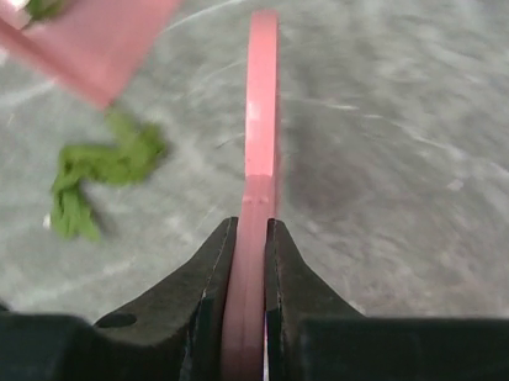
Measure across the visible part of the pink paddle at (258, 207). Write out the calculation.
Actual size ≈ 1.0 cm
Edges: (242, 207), (276, 209)
Apparent size = sqrt((276 - 242)^2 + (209 - 207)^2) = 34 px
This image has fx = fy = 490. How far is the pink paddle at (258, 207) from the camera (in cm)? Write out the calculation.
Depth = focal length * actual size / apparent size = 490 * 1.0 / 34 = 14.4 cm
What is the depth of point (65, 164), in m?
0.304
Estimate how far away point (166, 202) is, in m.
0.314
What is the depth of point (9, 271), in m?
0.328
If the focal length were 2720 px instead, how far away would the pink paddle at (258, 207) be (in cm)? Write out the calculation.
Depth = focal length * actual size / apparent size = 2720 * 1.0 / 34 = 80.0 cm
